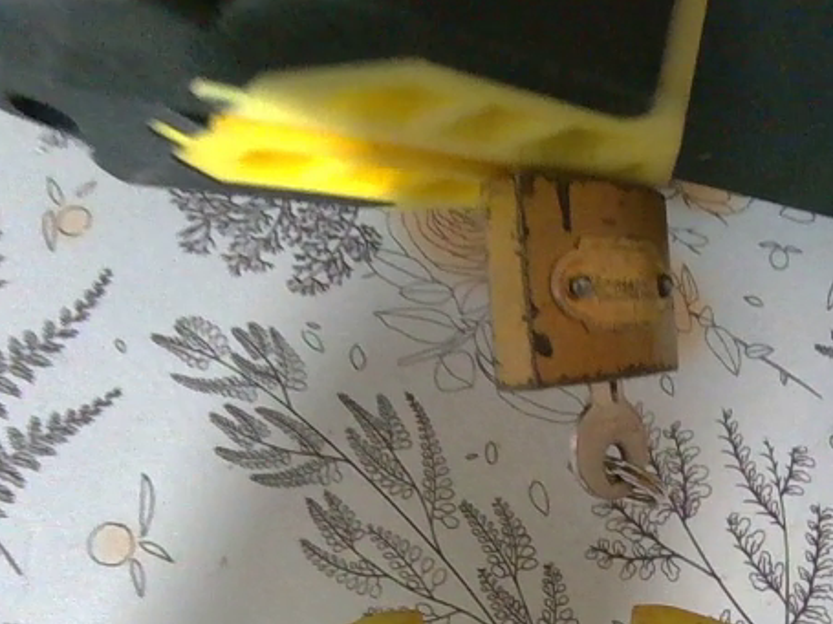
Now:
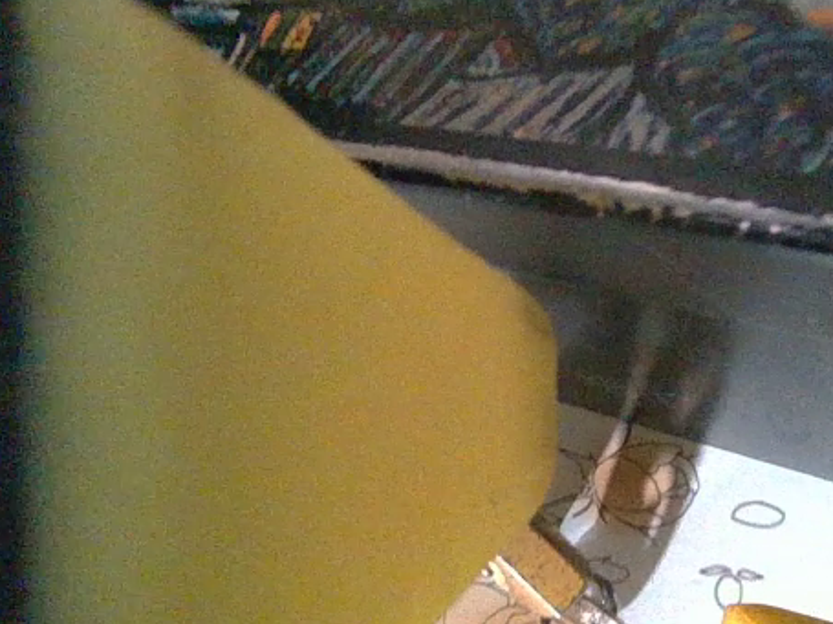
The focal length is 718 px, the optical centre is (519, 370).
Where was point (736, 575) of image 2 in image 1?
[784, 249]
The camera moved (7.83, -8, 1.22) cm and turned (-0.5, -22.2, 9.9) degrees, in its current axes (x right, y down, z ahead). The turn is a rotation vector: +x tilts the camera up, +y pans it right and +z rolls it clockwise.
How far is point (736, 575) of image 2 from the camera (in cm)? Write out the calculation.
Same point in image 1: (784, 249)
Lens distortion: small
Corrected for the turn = (784, 249) rotated by (0.5, 22.2, -9.9) degrees = (1139, 126)
Disparity in y = 126 - 575 = -449 px
Pixels from centre = 126 - 370 = -244 px
Depth = (focal length × move down - pixels from centre × move ahead) / disparity = (718 × (-8) - (-244) × 1.22) / (-449) = (-5744 - (-297.68)) / (-449) = -5446.32 / (-449) = 12.1 cm
